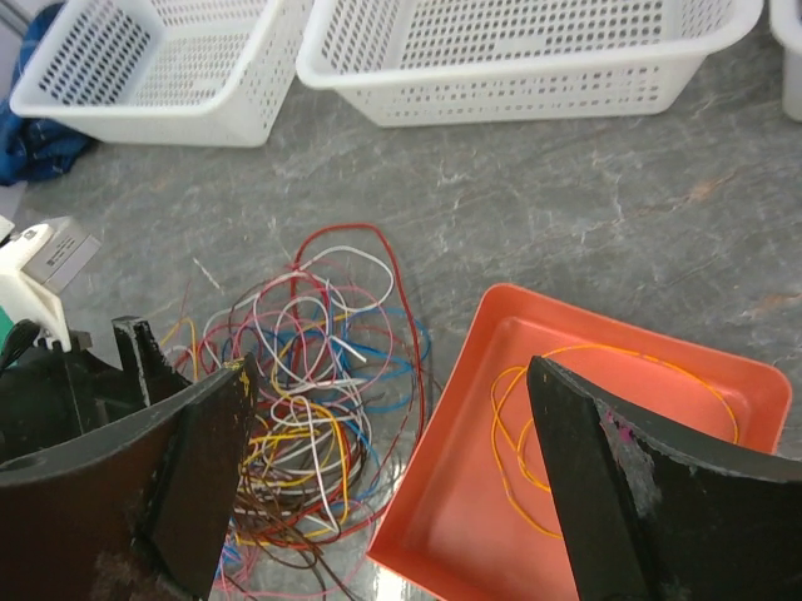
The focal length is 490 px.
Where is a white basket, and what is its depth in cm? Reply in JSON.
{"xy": [605, 65], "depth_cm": 33.3}
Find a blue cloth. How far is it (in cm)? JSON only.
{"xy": [40, 149], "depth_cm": 64.1}
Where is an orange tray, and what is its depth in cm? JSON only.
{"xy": [453, 535], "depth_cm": 34.3}
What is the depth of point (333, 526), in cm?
37.4
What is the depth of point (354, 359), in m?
0.42
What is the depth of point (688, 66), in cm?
34.1
